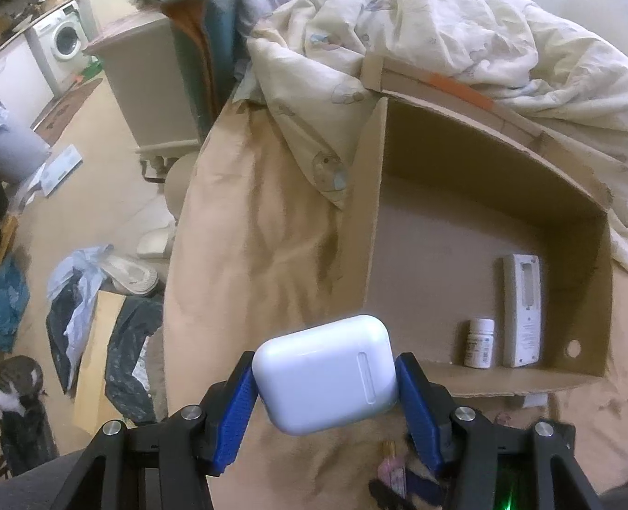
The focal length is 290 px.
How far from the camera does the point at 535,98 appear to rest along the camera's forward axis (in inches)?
11.63

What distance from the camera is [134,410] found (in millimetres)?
449

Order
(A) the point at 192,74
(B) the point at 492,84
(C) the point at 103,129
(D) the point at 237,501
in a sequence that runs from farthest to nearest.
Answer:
(C) the point at 103,129
(A) the point at 192,74
(B) the point at 492,84
(D) the point at 237,501

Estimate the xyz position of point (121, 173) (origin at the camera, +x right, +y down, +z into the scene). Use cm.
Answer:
(-77.1, -34.6, 92.8)

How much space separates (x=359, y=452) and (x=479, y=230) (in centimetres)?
25.1

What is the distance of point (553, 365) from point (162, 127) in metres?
1.02

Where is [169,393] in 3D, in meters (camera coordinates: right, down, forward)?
(-0.135, 0.123, 0.215)

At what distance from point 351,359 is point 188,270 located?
22.6 centimetres

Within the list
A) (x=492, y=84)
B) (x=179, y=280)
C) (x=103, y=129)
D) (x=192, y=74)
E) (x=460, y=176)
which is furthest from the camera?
(x=103, y=129)

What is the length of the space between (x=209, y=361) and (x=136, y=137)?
86.8cm

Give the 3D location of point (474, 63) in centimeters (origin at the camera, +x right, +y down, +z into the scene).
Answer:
(21.0, -26.8, 27.9)

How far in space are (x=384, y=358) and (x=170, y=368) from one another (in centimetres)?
21.5

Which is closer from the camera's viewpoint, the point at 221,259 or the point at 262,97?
the point at 221,259

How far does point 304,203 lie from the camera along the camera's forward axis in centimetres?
30.3

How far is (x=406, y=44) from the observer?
0.28 m

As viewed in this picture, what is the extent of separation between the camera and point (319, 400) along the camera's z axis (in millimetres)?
94

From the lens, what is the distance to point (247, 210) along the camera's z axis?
0.973ft

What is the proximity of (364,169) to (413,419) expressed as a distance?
15.4 centimetres

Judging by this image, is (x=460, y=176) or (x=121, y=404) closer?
(x=460, y=176)

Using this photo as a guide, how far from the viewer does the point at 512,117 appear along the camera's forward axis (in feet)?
0.99

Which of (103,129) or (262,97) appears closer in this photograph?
(262,97)

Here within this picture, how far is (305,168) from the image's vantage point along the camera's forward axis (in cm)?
31.5

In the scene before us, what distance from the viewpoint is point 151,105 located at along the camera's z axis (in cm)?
62.9
